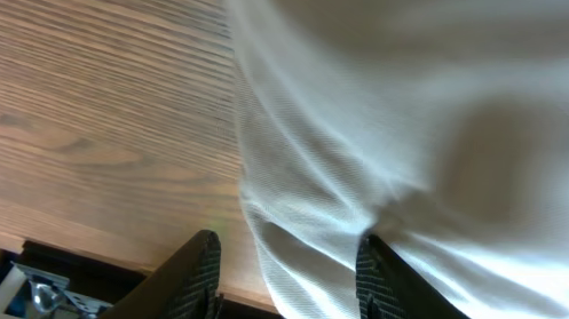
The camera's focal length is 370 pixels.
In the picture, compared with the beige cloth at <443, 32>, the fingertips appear lower.
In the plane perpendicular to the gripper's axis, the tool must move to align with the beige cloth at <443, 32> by 0.039 meters to the right and 0.051 meters up.
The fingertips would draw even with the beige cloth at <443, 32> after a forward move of 0.021 meters.
